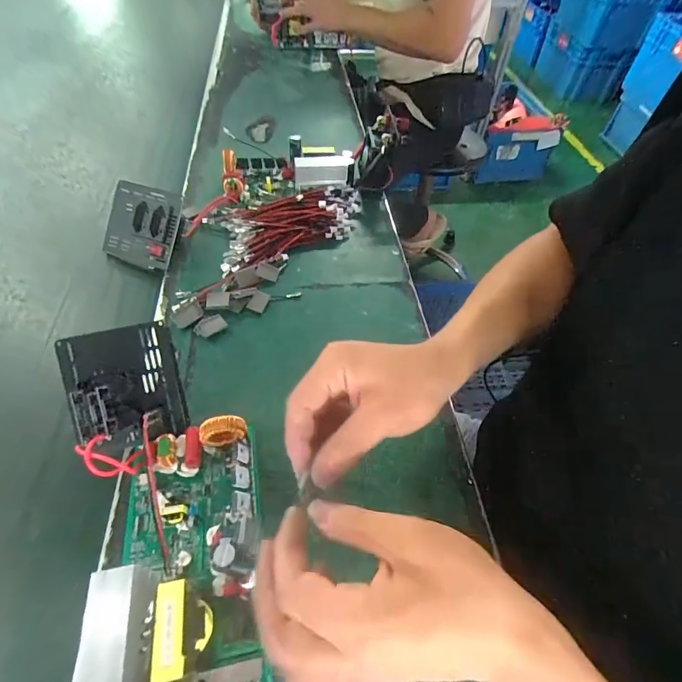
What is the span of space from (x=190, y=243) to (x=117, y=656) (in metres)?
0.401

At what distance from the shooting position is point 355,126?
67.7 centimetres

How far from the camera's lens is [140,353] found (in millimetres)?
317

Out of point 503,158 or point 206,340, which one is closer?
point 206,340

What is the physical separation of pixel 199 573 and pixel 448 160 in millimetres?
1181

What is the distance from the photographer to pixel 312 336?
16.11 inches

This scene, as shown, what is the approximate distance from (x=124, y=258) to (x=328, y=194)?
0.893 ft

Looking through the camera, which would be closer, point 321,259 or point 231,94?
point 321,259

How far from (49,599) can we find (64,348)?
834mm

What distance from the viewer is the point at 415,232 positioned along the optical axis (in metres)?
1.324

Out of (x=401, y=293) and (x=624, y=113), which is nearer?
(x=401, y=293)

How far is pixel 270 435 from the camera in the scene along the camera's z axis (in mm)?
332

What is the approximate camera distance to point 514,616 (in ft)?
0.588

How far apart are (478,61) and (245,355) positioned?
1.001 meters

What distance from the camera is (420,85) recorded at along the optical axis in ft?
3.090

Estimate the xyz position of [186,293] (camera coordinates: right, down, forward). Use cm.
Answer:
(-16.8, -5.2, 41.4)

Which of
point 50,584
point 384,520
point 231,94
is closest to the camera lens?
point 384,520

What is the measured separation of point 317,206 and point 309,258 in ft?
0.260

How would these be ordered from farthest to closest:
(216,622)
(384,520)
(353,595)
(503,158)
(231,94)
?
(503,158) > (231,94) > (216,622) > (384,520) > (353,595)

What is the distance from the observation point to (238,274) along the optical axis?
0.427m

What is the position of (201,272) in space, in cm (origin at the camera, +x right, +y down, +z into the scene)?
(-16.4, -8.1, 44.6)

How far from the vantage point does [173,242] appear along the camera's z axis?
1.464 ft

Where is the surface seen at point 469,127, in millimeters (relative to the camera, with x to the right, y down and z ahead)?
(370, -616, 1096)
